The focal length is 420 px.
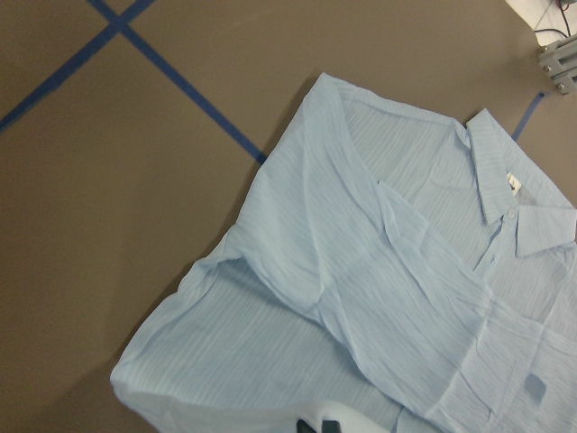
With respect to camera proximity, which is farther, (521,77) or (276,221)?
(521,77)

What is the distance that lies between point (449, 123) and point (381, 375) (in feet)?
0.97

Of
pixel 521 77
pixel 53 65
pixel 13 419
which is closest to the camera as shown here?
pixel 13 419

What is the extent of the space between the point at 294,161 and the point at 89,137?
17.8cm

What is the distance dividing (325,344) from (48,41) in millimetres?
348

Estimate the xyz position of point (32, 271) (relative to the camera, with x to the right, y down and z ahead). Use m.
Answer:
(-0.190, 0.039, 0.309)

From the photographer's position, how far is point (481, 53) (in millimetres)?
526

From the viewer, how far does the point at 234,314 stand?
366 mm

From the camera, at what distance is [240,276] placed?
0.37m

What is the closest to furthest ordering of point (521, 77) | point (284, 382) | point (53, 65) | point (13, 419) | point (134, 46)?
point (13, 419) → point (53, 65) → point (134, 46) → point (284, 382) → point (521, 77)

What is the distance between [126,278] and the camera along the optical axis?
334 millimetres

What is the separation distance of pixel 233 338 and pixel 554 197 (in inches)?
18.26

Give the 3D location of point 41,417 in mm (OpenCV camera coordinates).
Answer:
(-179, 144, 302)

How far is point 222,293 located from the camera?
1.194 feet

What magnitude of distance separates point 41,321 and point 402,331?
1.076 feet

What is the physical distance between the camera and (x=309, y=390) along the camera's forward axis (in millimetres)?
386

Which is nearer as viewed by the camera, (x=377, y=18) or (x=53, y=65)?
(x=53, y=65)

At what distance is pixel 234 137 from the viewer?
1.257 feet

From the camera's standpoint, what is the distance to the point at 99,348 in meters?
0.32

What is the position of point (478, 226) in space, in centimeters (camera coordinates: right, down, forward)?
(22.3, 0.9, 49.5)

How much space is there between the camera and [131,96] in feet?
1.15

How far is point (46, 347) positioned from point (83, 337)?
0.99 inches
